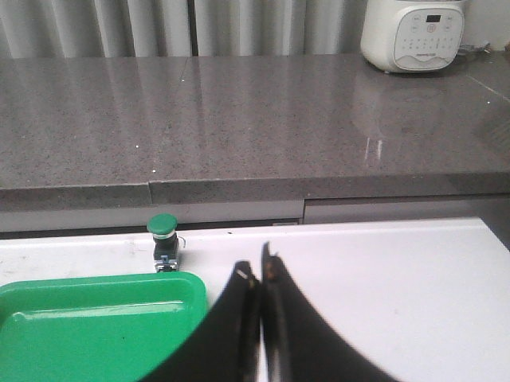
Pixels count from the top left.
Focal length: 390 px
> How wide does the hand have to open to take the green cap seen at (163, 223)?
around 0.038 m
